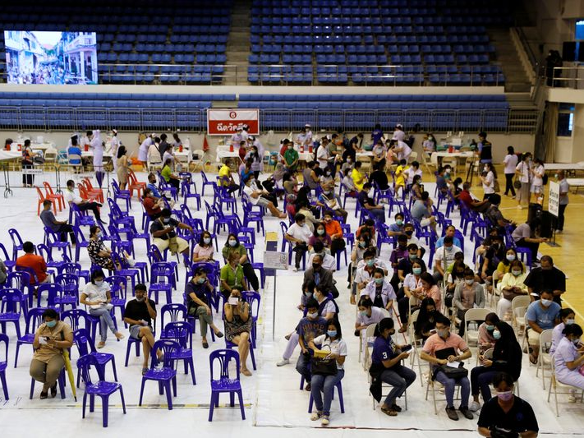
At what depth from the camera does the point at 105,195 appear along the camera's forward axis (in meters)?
24.4

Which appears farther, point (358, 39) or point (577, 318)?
point (358, 39)

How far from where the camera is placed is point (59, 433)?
10.4m

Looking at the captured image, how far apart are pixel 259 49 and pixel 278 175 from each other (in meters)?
12.8

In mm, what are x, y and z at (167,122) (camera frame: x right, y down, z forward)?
(-4635, -3568, 30776)

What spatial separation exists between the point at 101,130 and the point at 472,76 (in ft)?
47.7

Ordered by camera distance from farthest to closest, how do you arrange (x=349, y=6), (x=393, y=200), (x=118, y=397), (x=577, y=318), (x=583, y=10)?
(x=349, y=6) → (x=583, y=10) → (x=393, y=200) → (x=577, y=318) → (x=118, y=397)

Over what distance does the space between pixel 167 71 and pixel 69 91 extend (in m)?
3.95

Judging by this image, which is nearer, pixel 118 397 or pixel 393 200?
pixel 118 397

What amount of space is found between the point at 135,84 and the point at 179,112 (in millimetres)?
2984

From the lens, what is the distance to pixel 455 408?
440 inches

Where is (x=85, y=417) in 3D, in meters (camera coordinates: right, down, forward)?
(-2.69, 2.60, 10.81)

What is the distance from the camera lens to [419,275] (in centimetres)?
1363

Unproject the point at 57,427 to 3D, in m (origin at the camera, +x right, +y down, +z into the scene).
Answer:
(-2.99, 2.66, 10.53)

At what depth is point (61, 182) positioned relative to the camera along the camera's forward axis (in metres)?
26.0

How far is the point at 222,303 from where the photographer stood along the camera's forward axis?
1494 cm

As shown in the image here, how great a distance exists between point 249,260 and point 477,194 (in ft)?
36.7

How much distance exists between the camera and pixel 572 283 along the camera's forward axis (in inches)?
666

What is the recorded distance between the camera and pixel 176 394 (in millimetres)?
11469

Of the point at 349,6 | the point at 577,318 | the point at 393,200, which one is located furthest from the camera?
the point at 349,6

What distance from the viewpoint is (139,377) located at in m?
12.0

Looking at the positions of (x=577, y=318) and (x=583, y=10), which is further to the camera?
(x=583, y=10)

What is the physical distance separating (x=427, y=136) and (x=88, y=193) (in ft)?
41.2
